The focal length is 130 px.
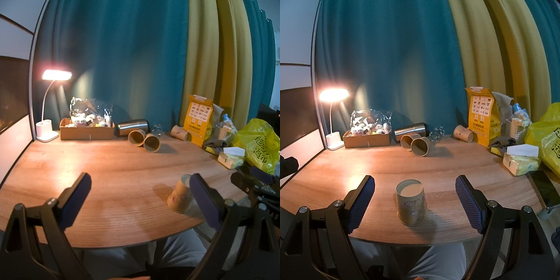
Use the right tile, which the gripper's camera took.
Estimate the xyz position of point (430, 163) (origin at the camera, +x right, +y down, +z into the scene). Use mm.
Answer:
(37, 85, 470)

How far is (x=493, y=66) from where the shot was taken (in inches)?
22.39

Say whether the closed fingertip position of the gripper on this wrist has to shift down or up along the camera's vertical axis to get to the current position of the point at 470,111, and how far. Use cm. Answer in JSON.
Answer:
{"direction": "up", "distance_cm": 17.8}

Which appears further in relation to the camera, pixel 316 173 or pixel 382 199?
pixel 316 173

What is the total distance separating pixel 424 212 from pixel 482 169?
0.264m

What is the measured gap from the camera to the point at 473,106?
1.912 feet

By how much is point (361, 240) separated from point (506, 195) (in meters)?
0.364

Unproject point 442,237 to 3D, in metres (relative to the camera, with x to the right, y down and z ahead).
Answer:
(0.046, 0.189, 0.205)

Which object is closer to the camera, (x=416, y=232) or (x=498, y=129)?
(x=416, y=232)

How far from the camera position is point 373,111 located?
671 millimetres

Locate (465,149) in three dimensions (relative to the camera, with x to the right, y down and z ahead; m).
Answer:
(0.196, 0.042, 0.546)

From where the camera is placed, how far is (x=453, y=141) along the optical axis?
25.24 inches

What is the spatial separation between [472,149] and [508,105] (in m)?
0.275

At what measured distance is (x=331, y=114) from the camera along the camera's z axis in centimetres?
62.2

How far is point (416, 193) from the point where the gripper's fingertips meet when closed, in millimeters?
113

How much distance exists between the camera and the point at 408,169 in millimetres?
447

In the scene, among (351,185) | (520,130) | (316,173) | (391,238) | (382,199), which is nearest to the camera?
(391,238)

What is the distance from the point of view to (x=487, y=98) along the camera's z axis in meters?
0.494

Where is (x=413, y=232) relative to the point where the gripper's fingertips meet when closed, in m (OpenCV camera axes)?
(-0.008, 0.149, 0.093)

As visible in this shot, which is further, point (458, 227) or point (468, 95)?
point (468, 95)

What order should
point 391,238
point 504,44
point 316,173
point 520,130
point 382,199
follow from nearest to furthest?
point 391,238 < point 382,199 < point 316,173 < point 520,130 < point 504,44

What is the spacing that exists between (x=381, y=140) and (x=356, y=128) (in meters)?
0.145

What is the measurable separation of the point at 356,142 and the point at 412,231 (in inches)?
20.86

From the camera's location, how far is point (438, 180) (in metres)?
0.379

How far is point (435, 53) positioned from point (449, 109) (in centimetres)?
31.6

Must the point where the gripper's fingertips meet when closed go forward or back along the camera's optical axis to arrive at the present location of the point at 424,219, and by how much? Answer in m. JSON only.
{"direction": "forward", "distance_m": 0.118}

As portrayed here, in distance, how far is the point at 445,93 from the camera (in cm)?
66.8
